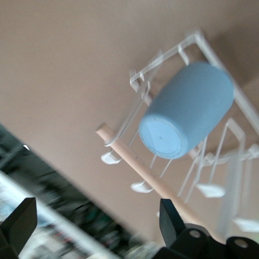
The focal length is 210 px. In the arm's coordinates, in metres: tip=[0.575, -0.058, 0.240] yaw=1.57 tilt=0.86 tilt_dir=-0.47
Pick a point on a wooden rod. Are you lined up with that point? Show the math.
Wooden rod: pixel (138, 165)
Going straight down, the gripper lands at: (178, 64)
Offset right in the image ≈ 0.008 m, after correcting for the viewing angle (in raw pixels, the point is left of the landing spot)
Offset up in the image ≈ -0.028 m
Image right, in the arm's axes = (cos(yaw), sin(yaw)) = (cos(1.57), sin(1.57)) = (0.001, 1.000)
Image up, in the arm's axes = (-sin(yaw), cos(yaw)) = (-1.000, 0.001)
Move = offset right × image right + offset up × image up = 0.008 × (0.001, 1.000) + (-0.028) × (-1.000, 0.001) = (0.028, 0.008) m
Goal = tip + move = (0.575, -0.058) + (0.028, 0.008) = (0.603, -0.050) m
Length of the move = √(0.028² + 0.008²) = 0.029 m
Lined up (within 0.02 m)? 0.029 ≥ 0.02, so no
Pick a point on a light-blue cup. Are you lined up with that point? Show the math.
Light-blue cup: pixel (185, 110)
Going straight down, the gripper lands at: (178, 64)
Offset right in the image ≈ 0.035 m
Offset up in the image ≈ 0.040 m, after correcting for the viewing angle (in raw pixels, the point is below the landing spot)
Image right, in the arm's axes = (cos(yaw), sin(yaw)) = (cos(1.57), sin(1.57)) = (0.001, 1.000)
Image up, in the arm's axes = (-sin(yaw), cos(yaw)) = (-1.000, 0.001)
Move = offset right × image right + offset up × image up = 0.035 × (0.001, 1.000) + 0.040 × (-1.000, 0.001) = (-0.040, 0.035) m
Goal = tip + move = (0.575, -0.058) + (-0.040, 0.035) = (0.535, -0.023) m
Length of the move = √((-0.040)² + 0.035²) = 0.053 m
Lined up (within 0.02 m)? 0.053 ≥ 0.02, so no
